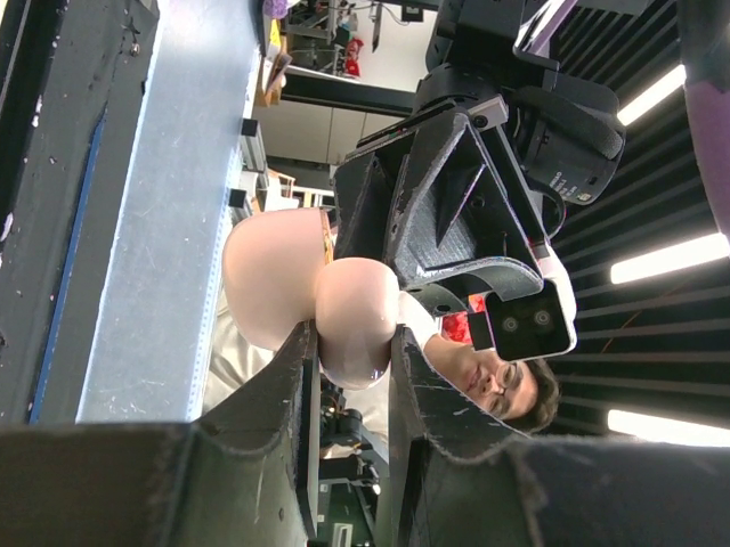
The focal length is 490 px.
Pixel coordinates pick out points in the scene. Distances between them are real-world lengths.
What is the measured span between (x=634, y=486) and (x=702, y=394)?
3.240 meters

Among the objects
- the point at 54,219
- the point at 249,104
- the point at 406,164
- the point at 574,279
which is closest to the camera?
the point at 406,164

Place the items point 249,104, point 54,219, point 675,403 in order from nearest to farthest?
point 54,219
point 249,104
point 675,403

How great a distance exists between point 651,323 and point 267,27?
9.737 ft

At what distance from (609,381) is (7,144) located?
357.7 centimetres

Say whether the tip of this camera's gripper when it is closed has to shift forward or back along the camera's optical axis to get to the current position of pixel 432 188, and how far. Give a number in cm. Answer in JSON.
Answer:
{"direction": "forward", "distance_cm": 4.0}

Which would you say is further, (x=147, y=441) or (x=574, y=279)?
(x=574, y=279)

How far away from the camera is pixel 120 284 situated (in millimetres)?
388

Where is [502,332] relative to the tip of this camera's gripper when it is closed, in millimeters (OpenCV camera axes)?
(82, 14, 135)

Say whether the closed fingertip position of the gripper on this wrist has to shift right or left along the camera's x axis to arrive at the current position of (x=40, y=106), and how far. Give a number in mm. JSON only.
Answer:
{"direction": "left", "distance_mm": 171}

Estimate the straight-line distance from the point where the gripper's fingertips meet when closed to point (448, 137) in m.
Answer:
0.088

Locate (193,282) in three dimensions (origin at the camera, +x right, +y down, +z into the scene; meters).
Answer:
(-0.220, 0.011, 0.625)

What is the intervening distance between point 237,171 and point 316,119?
4.061 m

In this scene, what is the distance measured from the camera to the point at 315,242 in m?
0.132

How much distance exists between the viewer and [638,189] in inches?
132.29

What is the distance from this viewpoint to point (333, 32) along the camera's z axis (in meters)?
5.587

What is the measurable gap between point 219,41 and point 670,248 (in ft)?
9.681

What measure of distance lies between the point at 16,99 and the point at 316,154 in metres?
4.809

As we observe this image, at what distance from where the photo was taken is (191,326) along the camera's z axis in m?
0.647

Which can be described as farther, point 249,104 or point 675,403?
point 675,403

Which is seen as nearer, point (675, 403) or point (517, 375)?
point (517, 375)

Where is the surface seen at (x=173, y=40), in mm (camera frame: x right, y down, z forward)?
(-172, -210, 437)

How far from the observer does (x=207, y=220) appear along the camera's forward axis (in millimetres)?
660

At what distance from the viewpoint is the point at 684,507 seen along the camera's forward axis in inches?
1.25

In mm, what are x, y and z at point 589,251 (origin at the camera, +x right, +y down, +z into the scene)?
(1701, -169, 3774)

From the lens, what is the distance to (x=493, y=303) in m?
0.284

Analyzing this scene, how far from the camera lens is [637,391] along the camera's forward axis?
121.57 inches
